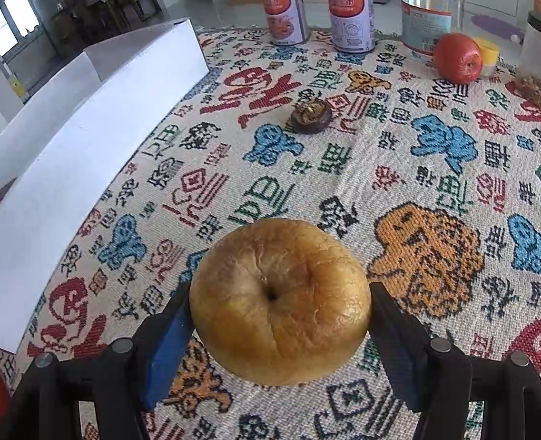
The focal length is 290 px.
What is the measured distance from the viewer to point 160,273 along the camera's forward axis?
0.758ft

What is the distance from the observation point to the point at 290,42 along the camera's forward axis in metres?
0.40

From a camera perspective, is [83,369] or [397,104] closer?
[83,369]

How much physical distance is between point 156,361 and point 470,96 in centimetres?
38.4

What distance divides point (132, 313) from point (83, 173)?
17.1 cm

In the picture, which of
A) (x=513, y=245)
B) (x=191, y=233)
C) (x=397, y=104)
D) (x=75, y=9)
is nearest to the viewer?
(x=513, y=245)

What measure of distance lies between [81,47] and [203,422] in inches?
202.22

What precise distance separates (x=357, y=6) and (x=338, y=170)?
24.6 cm

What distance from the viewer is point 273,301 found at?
0.09m

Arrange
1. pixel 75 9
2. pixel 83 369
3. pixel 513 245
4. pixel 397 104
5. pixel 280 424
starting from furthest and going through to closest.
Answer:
pixel 75 9
pixel 397 104
pixel 513 245
pixel 280 424
pixel 83 369

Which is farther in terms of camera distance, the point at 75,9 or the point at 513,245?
the point at 75,9

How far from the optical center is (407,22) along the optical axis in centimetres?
29.4

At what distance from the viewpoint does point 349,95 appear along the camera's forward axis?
0.31 metres

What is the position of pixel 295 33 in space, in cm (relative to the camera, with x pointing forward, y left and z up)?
(39.2, -3.8, 29.3)

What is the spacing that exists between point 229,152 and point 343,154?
115mm

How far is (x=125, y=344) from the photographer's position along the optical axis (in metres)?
0.07

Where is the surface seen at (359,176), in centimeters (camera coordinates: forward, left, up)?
(23.8, -7.5, 3.6)

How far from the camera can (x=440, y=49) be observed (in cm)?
26.4

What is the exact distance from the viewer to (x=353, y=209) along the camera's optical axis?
224 millimetres

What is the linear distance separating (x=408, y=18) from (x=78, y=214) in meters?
0.48

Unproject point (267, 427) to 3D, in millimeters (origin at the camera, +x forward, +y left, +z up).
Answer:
(150, 3, -130)

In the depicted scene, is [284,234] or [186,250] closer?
[284,234]

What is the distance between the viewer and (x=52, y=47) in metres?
3.21
